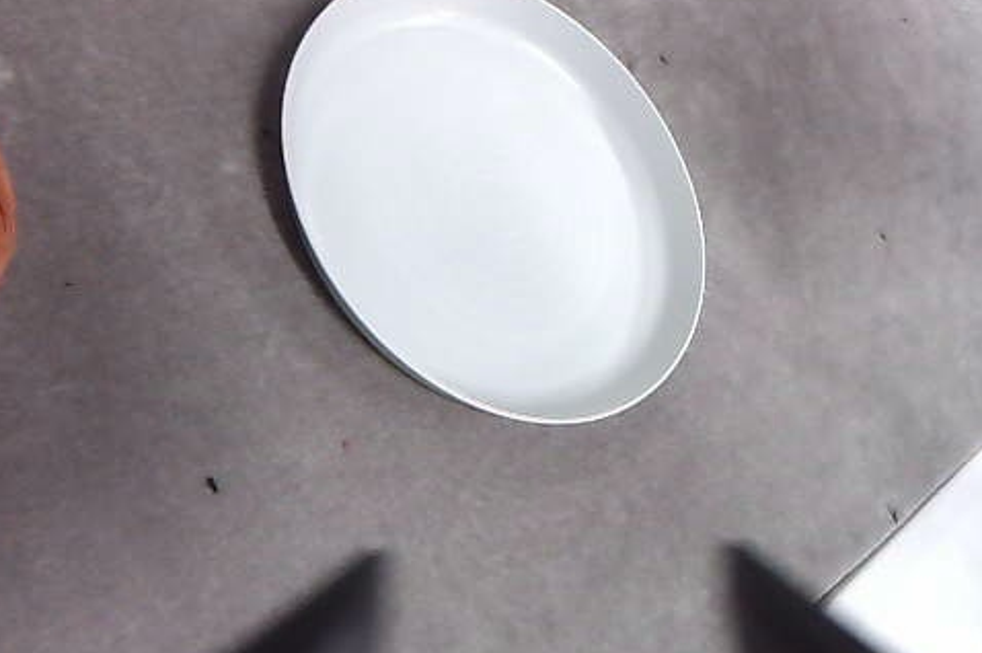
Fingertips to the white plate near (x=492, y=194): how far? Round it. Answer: About 0.26 m.
